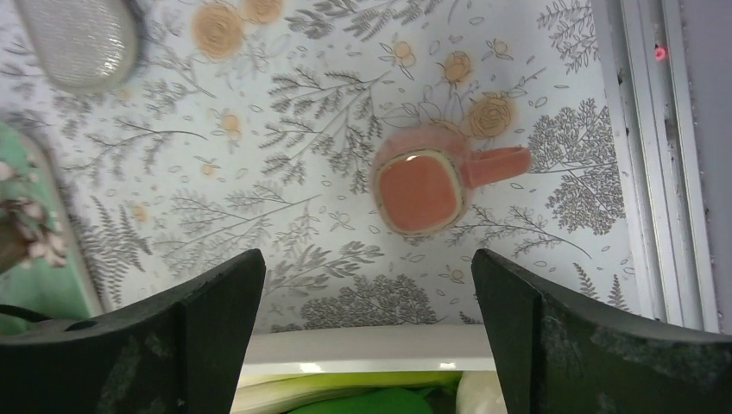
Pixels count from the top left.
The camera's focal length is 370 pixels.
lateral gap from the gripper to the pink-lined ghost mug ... right by 29 millimetres
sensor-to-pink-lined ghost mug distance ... 179 millimetres
